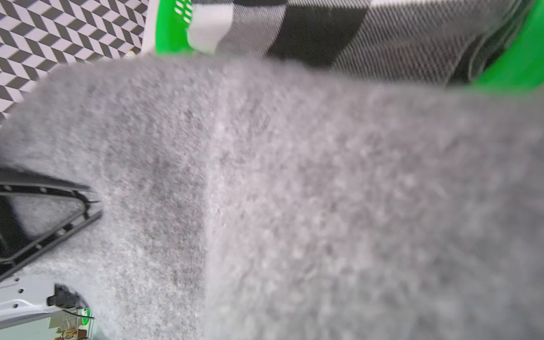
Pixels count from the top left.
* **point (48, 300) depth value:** 302 mm
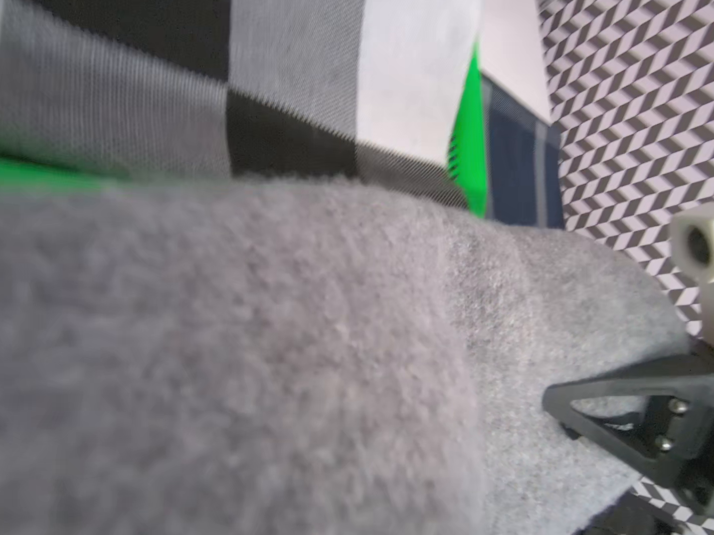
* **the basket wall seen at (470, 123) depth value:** 286 mm
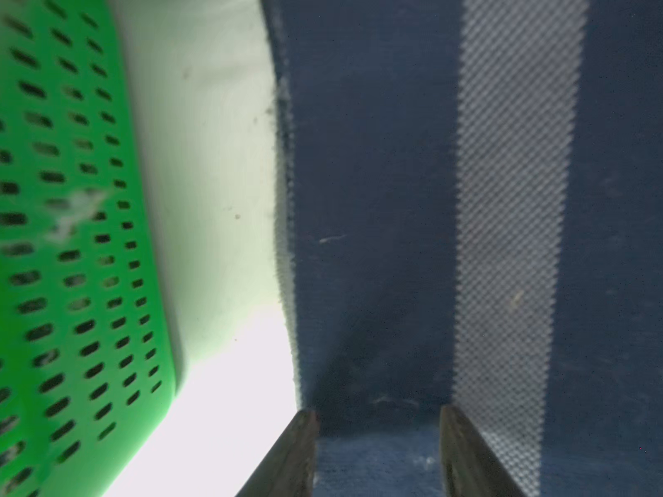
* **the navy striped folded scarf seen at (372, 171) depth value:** 95 mm
